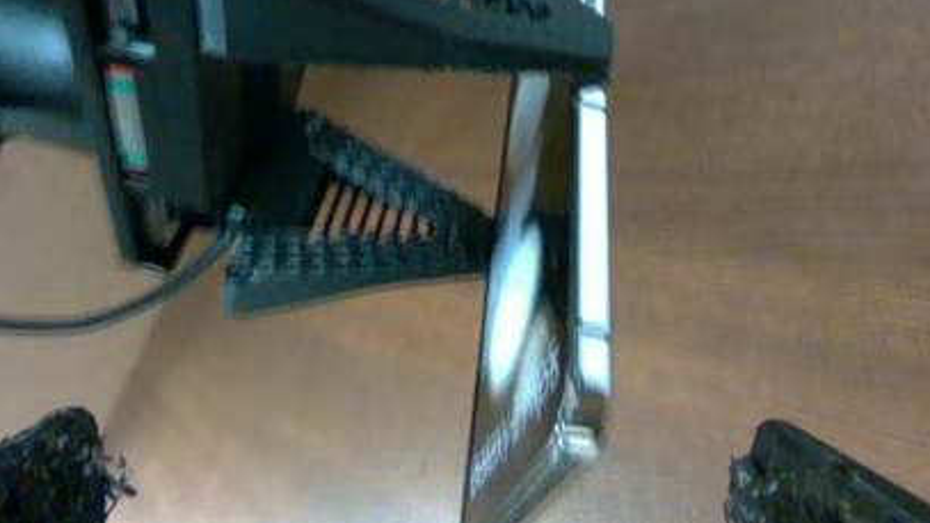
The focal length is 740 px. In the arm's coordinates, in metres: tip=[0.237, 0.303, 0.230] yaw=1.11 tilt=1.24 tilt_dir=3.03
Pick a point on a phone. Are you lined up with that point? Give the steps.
Phone: pixel (544, 366)
Where the gripper would land, going straight down: (546, 491)
Gap right in the image ≈ 0.000 m
Gap up in the image ≈ 0.020 m
Image right, in the arm's axes = (cos(yaw), sin(yaw)) = (cos(1.11), sin(1.11)) = (0.445, 0.896)
Image up, in the arm's axes = (-sin(yaw), cos(yaw)) = (-0.896, 0.445)
Move = gap right * image right + gap up * image up = 0.000 * (0.445, 0.896) + 0.020 * (-0.896, 0.445) = (-0.018, 0.009) m
New position = tip + move = (0.237, 0.303) + (-0.018, 0.009) = (0.219, 0.312) m
Distance to move = sqrt((-0.018)^2 + 0.009^2) = 0.02012 m
Lined up (within 0.02 m)? 0.02012 >= 0.02, so no
